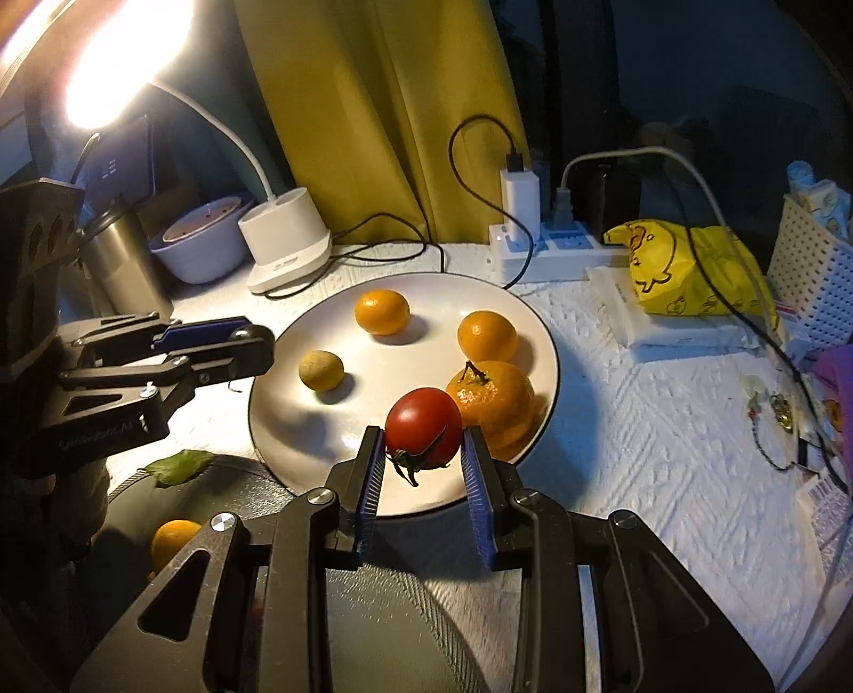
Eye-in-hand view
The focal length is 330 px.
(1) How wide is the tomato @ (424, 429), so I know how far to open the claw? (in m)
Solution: 0.031 m.
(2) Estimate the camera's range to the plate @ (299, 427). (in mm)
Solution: 181 mm.
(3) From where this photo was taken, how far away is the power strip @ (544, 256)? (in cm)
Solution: 24.7 cm.
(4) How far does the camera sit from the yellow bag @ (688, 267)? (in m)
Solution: 0.151 m.
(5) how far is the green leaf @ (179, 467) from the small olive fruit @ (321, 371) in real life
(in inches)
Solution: 5.0 in.
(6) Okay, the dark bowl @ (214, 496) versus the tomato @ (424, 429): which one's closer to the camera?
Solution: The tomato.
